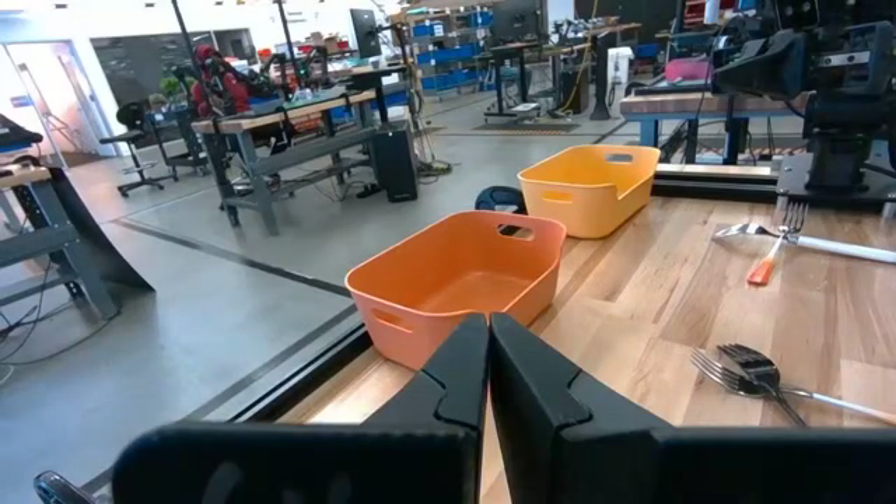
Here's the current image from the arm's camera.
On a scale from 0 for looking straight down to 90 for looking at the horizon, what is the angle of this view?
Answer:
About 65 degrees.
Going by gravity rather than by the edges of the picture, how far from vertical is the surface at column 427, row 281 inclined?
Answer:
About 9 degrees.
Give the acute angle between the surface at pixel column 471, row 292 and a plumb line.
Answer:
About 87 degrees.
